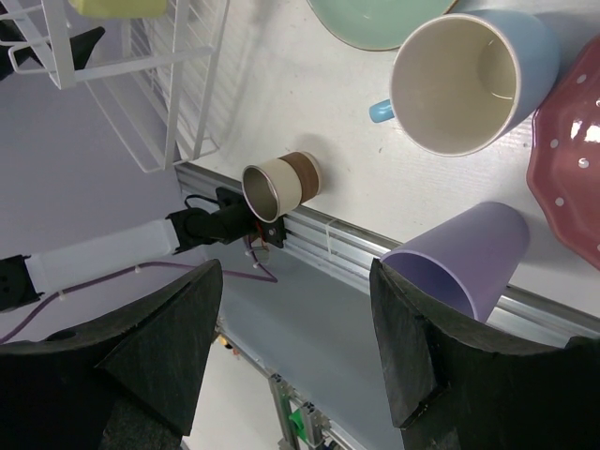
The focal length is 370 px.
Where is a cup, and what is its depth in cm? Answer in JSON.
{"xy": [277, 185], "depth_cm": 44.6}
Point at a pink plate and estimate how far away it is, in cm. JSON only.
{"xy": [563, 173], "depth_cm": 27.3}
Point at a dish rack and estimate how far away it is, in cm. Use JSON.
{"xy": [138, 67], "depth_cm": 39.8}
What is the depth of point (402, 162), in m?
0.390
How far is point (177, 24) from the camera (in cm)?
40.4
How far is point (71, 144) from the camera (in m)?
0.710
